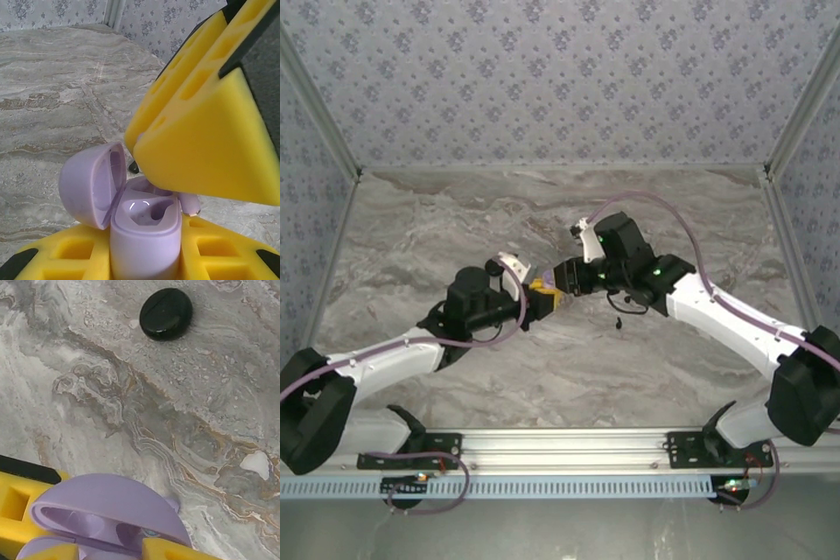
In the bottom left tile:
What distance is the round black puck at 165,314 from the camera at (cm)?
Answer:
31.6
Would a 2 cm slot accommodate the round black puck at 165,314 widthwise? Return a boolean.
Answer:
False
